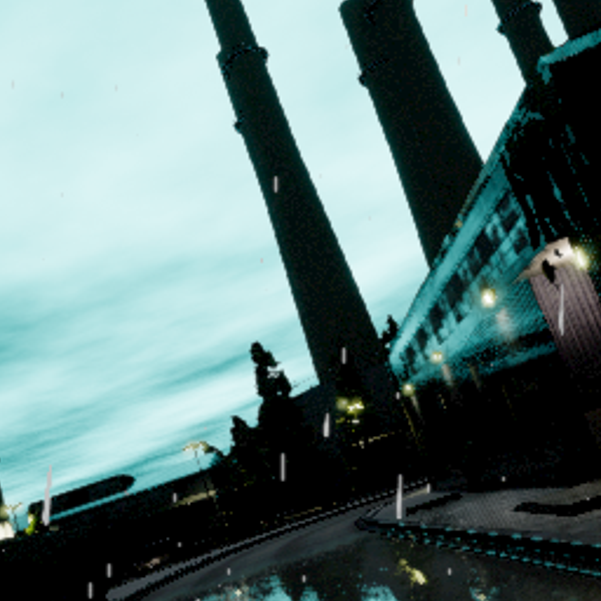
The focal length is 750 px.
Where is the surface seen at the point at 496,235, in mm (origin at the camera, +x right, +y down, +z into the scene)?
(4886, -1460, 20788)

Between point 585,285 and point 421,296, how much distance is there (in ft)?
38.3

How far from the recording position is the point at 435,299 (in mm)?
28806

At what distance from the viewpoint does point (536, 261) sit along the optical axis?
682 inches

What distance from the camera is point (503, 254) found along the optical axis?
20693 millimetres

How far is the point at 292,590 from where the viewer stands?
18396 mm

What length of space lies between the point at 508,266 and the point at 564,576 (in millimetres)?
11026

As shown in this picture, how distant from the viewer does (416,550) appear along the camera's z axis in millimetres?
18947

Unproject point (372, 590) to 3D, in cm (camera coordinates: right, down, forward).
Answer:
(139, 580, 1455)

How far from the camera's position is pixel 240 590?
22339 mm

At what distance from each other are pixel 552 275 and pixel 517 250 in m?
2.44

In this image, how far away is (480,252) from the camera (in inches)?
886

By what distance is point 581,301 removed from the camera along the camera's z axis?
18858mm

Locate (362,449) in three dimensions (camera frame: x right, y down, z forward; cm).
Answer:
(565, 1465, 7205)

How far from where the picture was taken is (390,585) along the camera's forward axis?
1445cm
